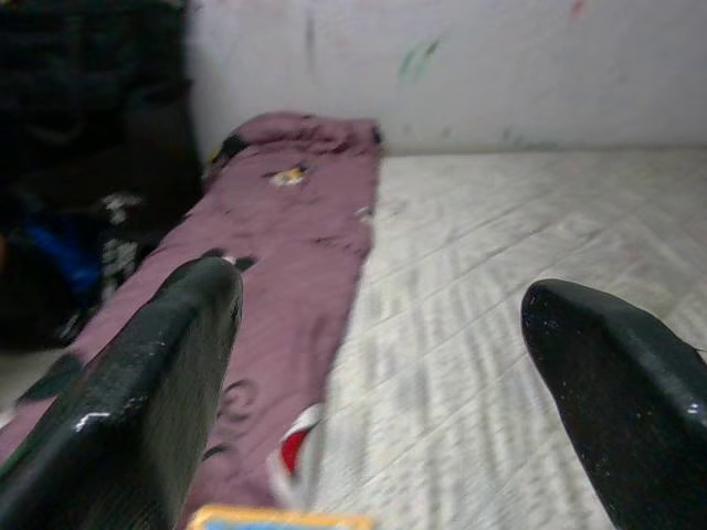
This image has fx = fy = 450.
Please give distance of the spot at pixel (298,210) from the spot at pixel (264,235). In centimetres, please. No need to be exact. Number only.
13
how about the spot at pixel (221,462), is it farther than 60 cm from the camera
No
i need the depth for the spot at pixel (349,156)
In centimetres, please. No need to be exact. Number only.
130
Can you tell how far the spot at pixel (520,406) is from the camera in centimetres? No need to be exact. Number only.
53
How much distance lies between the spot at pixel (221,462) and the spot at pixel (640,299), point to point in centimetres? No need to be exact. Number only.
65
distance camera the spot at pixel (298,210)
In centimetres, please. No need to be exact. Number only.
101
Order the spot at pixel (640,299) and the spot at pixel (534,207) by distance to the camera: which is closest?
spot at pixel (640,299)
